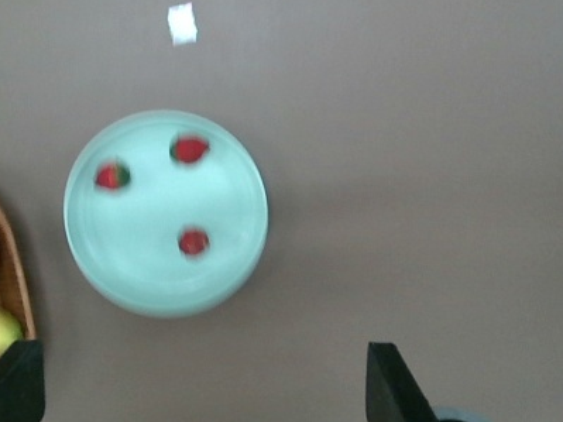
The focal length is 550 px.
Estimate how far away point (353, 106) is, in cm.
55.5
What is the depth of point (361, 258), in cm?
57.0
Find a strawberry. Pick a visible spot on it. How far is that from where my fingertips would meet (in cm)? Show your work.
Where the fingertips would meet: at (207, 354), depth: about 16.4 cm
Strawberry: at (188, 147), depth: about 54.2 cm
Forward = object depth - fingertip depth = 54.2 - 16.4 = 37.8 cm
Right of the fingertips: about -4.2 cm
Down from the fingertips: about -6.2 cm
Straight-line distance = sqrt(forward^2 + right^2 + down^2) = sqrt(37.8^2 + (-4.2)^2 + (-6.2)^2) = 38.5 cm
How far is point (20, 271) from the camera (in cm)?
52.8
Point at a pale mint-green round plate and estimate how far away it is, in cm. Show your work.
Location: (126, 229)
Edges: (154, 112), (177, 314)
Size in the image = sqrt((177 - 154)^2 + (314 - 112)^2) = 203 px
True size: about 20.4 cm
Distance from the camera = focal length * true size / size in the image = 550 * 20.4 / 203 = 55.3 cm
